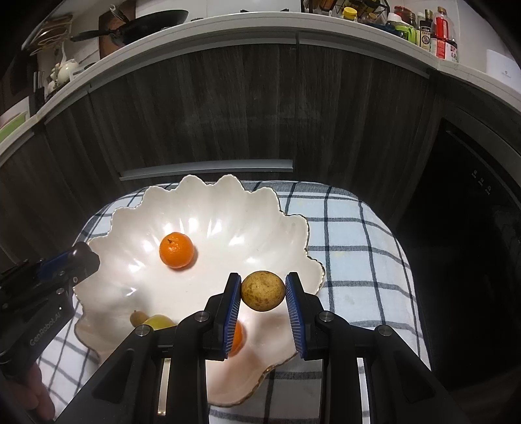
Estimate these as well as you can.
With the camera as the reference point, is the white scalloped bowl at (239, 230) closer or farther than the round yellow-brown fruit at (263, 290)? Farther.
width of the round yellow-brown fruit at (263, 290) less than 0.01 metres? No.
